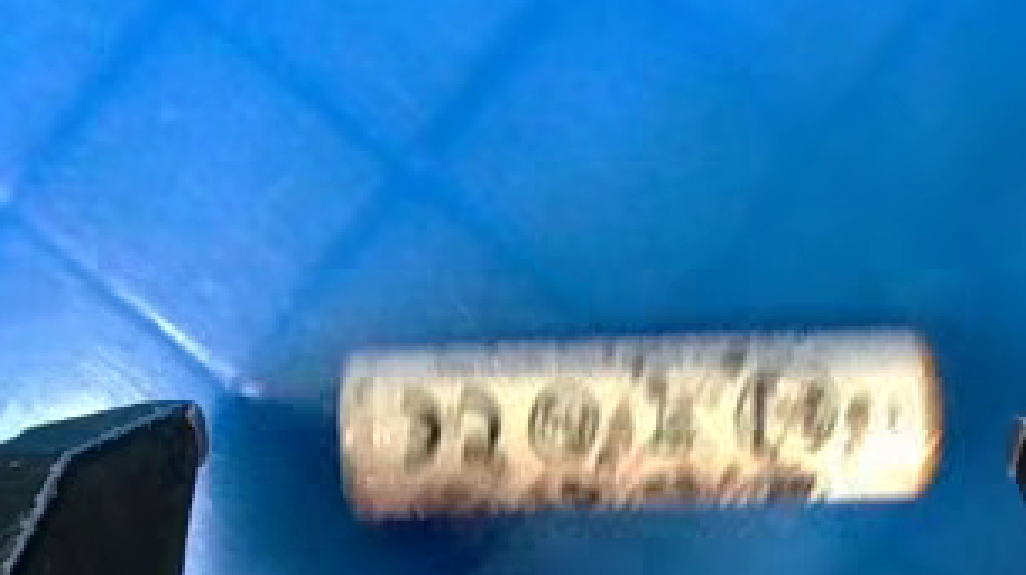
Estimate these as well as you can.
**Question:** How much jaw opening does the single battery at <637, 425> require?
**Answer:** 13 millimetres.

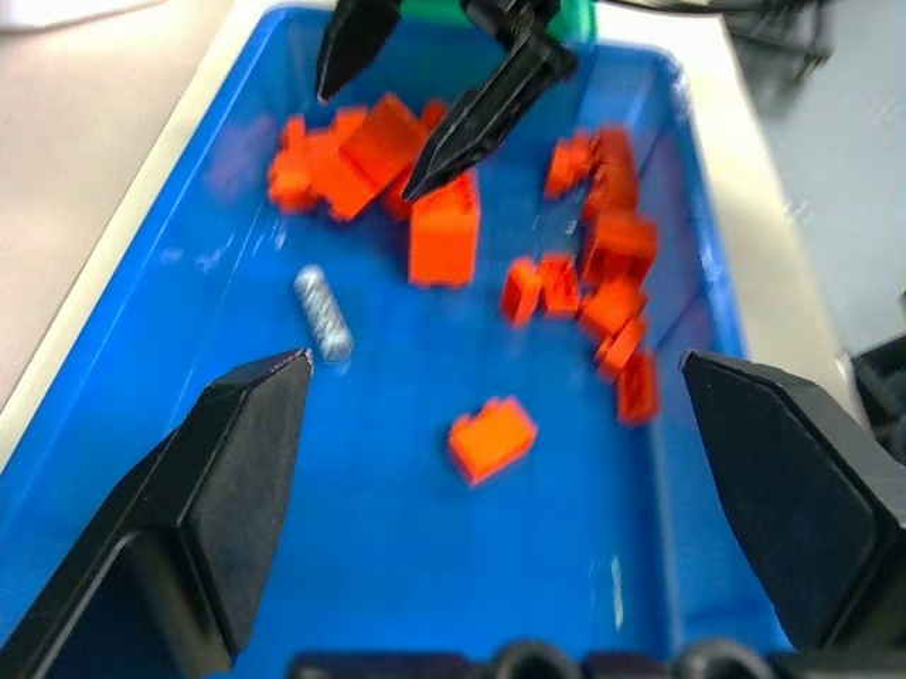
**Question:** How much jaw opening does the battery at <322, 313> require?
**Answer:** 15 millimetres.

